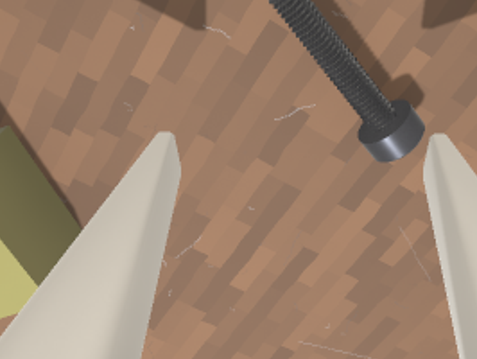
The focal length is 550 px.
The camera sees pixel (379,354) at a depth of 10.8 inches.
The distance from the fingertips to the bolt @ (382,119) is 1.9 inches.
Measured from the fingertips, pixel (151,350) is 6.8 inches away.
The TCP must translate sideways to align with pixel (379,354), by 1.5 inches to the right.
